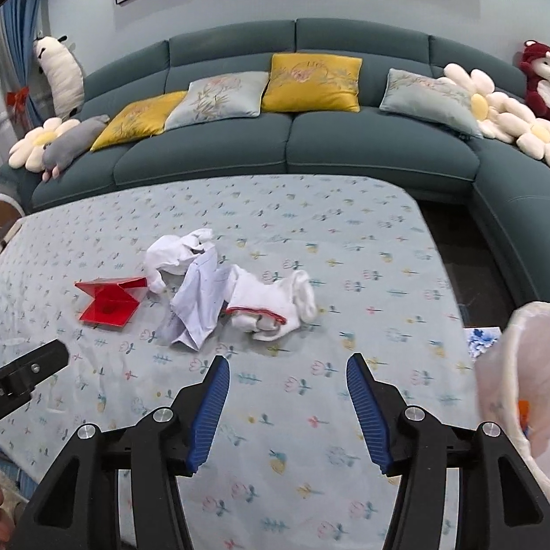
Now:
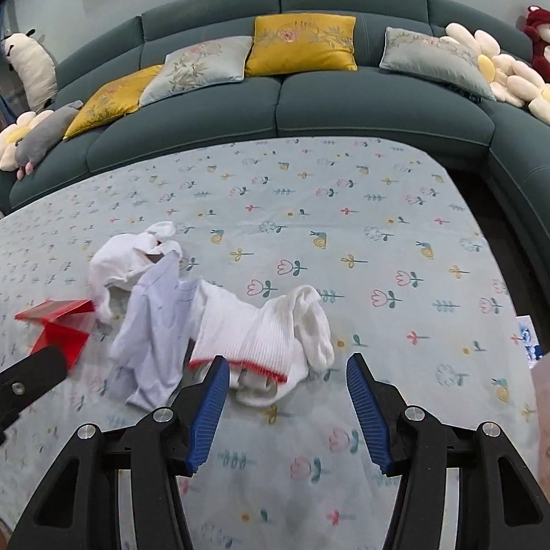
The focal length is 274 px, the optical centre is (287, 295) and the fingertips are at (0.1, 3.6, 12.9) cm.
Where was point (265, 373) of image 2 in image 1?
[273, 316]
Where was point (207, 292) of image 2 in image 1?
[238, 272]
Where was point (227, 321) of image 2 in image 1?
[250, 289]
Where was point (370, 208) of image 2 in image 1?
[350, 229]
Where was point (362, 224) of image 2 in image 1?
[343, 240]
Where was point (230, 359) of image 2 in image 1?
[252, 309]
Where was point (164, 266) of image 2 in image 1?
[208, 255]
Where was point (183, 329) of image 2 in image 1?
[218, 297]
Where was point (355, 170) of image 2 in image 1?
[343, 202]
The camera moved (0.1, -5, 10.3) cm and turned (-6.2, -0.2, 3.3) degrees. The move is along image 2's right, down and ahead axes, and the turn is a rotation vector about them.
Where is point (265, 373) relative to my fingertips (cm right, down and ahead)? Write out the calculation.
Same point in image 1: (273, 316)
Lens distortion: small
Without the rotation = (273, 316) rotated by (6.2, 0.2, -3.3) degrees = (274, 287)
Disparity in y = 287 − 373 = -86 px
Pixels from centre = 287 − 295 = -8 px
Depth = (focal length × move down − pixels from centre × move ahead) ÷ disparity = (274 × (-5) − (-8) × 10.3) ÷ (-86) = (-1370 − (-82.4)) ÷ (-86) = -1287.6 ÷ (-86) = 15.0 cm
Right of the camera ≈ -1.3 cm
Down from the camera ≈ 4.4 cm
Offset = (right, down, depth) − fingertips = (-1.3, 4.4, 15.0) − (0.1, 3.6, 12.9) = (-1.4, 0.8, 2.1) cm
Between the fingers? no
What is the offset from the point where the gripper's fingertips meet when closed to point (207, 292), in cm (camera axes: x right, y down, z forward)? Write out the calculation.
Same point in image 1: (238, 272)
Lens distortion: small
Without the rotation = (238, 272) rotated by (6.2, 0.2, -3.3) degrees = (236, 245)
Disparity in y = 245 − 292 = -47 px
Pixels from centre = 245 − 295 = -50 px
Depth = (focal length × move down − pixels from centre × move ahead) ÷ disparity = (274 × (-5) − (-50) × 10.3) ÷ (-47) = (-1370 − (-515)) ÷ (-47) = -855 ÷ (-47) = 18.2 cm
Right of the camera ≈ -5.5 cm
Down from the camera ≈ -0.1 cm
Offset = (right, down, depth) − fingertips = (-5.5, -0.1, 18.2) − (0.1, 3.6, 12.9) = (-5.6, -3.7, 5.3) cm
Between the fingers? no
